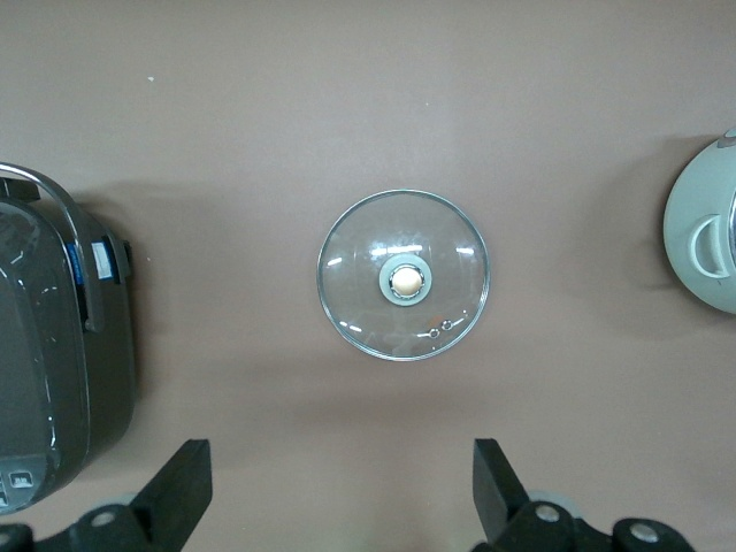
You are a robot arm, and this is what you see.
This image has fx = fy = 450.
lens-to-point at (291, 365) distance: 641 millimetres.
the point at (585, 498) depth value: 658 millimetres.
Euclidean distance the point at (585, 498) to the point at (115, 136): 852 millimetres.
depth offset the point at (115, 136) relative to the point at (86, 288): 118 millimetres.
